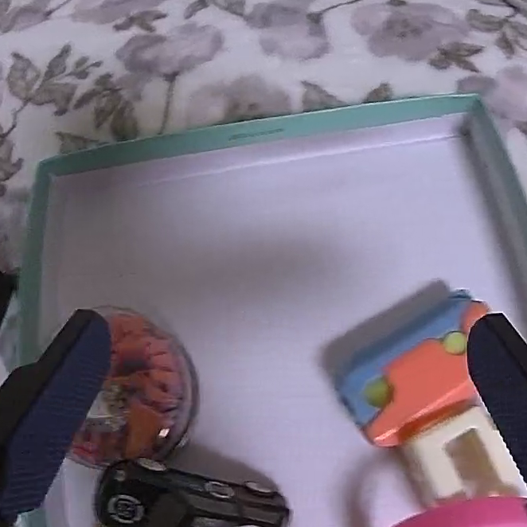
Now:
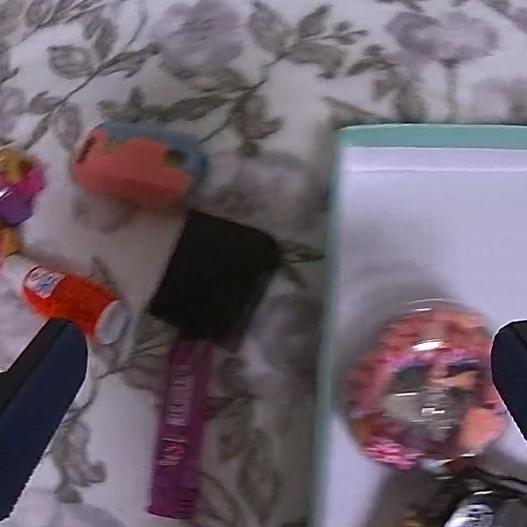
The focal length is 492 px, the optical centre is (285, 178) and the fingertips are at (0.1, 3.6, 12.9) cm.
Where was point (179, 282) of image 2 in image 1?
out of view
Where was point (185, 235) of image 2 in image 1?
out of view
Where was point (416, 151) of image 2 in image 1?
[113, 171]
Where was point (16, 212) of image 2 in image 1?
out of view
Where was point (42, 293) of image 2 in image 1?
out of view
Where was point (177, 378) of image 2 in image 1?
out of view
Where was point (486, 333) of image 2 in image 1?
[157, 334]
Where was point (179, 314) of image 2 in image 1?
out of view
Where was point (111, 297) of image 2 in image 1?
out of view
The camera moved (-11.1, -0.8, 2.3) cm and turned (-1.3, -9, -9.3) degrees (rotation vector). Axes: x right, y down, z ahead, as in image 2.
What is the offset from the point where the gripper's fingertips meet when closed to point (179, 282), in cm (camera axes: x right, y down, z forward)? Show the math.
In image 1: out of view, so can't triangulate
Depth ≈ 19.9 cm
Right of the camera = (x - centre x) · depth / focal length = (179 - 285) · 19.9 / 492 = -4.3 cm
Down from the camera = (y - centre y) · depth / focal length = (282 - 178) · 19.9 / 492 = 4.2 cm
From the fingertips = (right, down, depth) - fingertips = (-4.3, 4.2, 19.9) - (0.1, 3.6, 12.9) = (-4.4, 0.6, 7.0) cm
Between the fingers? no
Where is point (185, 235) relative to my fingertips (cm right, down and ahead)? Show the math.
In image 1: out of view, so can't triangulate
Depth ≈ 20.8 cm
Right of the camera = (x - centre x) · depth / focal length = (185 - 285) · 20.8 / 492 = -4.2 cm
Down from the camera = (y - centre y) · depth / focal length = (235 - 178) · 20.8 / 492 = 2.4 cm
From the fingertips = (right, down, depth) - fingertips = (-4.2, 2.4, 20.8) - (0.1, 3.6, 12.9) = (-4.3, -1.2, 7.9) cm
Between the fingers? no
